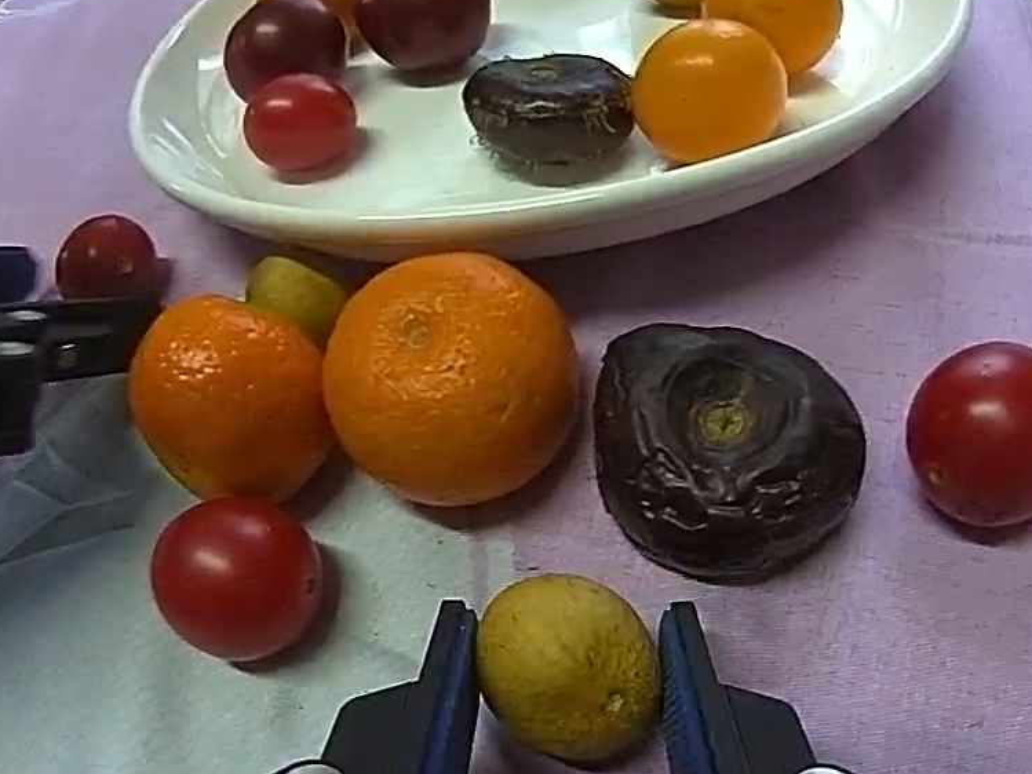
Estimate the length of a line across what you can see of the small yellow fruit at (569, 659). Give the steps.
Actual size ≈ 2.7 cm
Edges: (569, 574), (569, 765)
Size in pixels = 765 - 574 = 191 px
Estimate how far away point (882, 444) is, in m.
0.153
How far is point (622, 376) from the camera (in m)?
0.142
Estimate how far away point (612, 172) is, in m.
0.202
